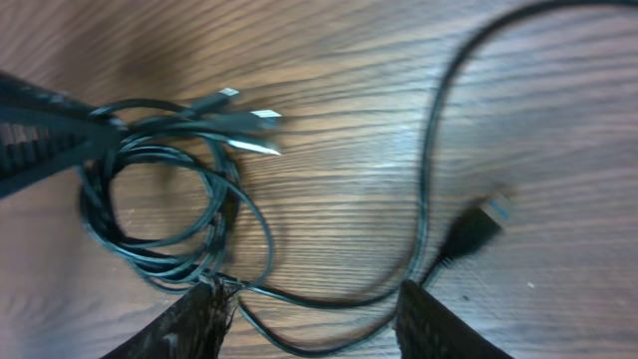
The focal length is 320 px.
In this image, the depth of the spot at (599, 246) is roughly 0.15 meters.
A straight line from the spot at (599, 246) to the spot at (379, 287) would be 0.11 meters long.
Of the two, the spot at (379, 287) and the spot at (574, 269), the one nearest the camera is the spot at (574, 269).
The range from the camera to the spot at (338, 313) is 0.21 meters.
The 3D distance between the spot at (393, 184) and the spot at (440, 280) comes to 0.06 meters.
The range from the camera to the spot at (393, 184) is 0.19 meters.
The camera is separated from the spot at (440, 280) by 0.18 meters.
